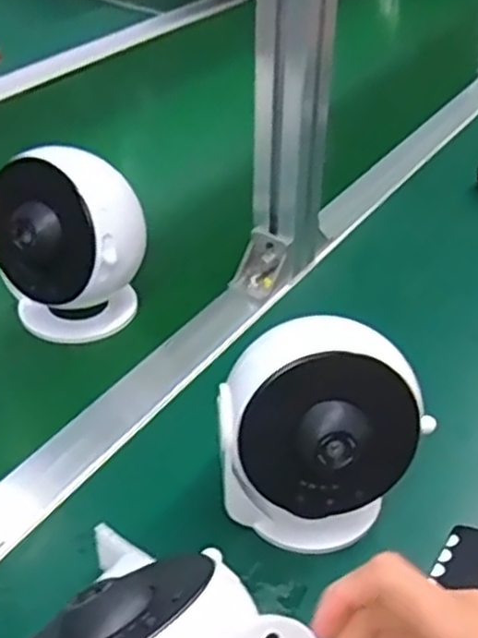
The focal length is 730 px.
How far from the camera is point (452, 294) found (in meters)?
0.612

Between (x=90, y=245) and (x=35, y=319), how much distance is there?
3.56 inches

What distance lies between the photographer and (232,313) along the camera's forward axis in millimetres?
611

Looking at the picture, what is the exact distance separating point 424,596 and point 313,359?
0.144 meters

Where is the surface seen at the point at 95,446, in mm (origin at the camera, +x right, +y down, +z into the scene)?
(-104, 99, 554)

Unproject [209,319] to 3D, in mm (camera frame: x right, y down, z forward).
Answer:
(-21, 5, 615)

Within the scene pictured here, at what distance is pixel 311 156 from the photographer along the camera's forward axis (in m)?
0.575

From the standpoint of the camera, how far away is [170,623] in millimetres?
264

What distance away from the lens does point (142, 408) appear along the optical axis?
1.907 ft

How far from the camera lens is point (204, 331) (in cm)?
61.3

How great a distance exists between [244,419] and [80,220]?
210 mm

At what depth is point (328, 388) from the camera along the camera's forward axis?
37.4 cm

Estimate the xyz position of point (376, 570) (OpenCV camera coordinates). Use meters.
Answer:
(0.053, 0.097, 0.267)

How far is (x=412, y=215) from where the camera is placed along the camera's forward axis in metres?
0.686

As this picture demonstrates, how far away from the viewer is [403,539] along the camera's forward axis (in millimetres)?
454
